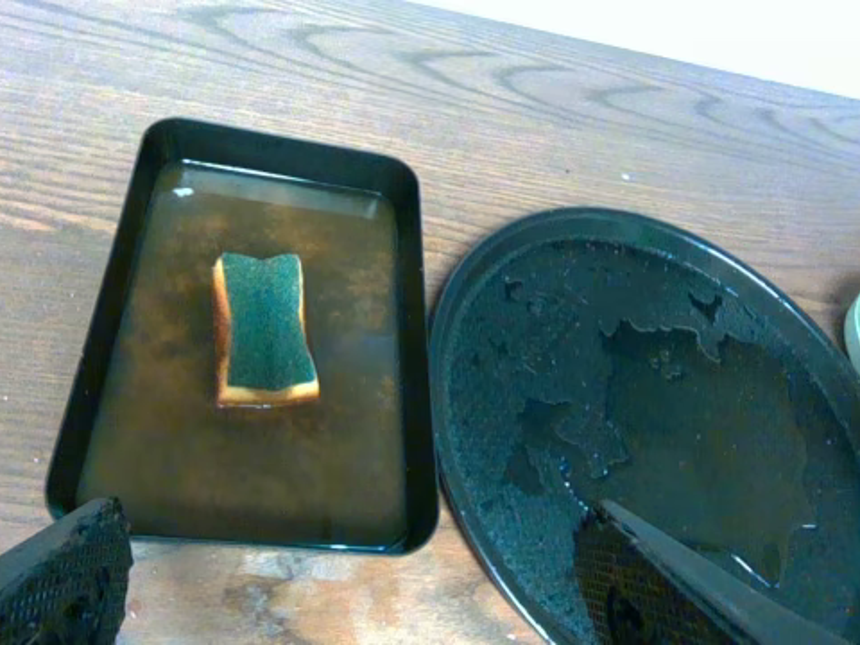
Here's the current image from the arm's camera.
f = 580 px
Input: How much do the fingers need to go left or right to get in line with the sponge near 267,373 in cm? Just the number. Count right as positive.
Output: -4.7
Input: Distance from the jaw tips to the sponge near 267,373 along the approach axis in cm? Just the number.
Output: 20.2
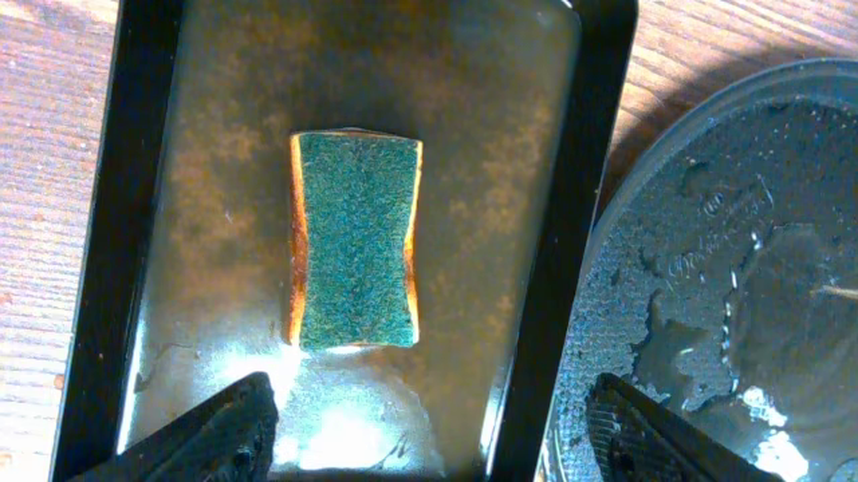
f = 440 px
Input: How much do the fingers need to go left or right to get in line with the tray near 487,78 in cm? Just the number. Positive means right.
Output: +2.7
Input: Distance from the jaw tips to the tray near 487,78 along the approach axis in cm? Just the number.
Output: 15.0
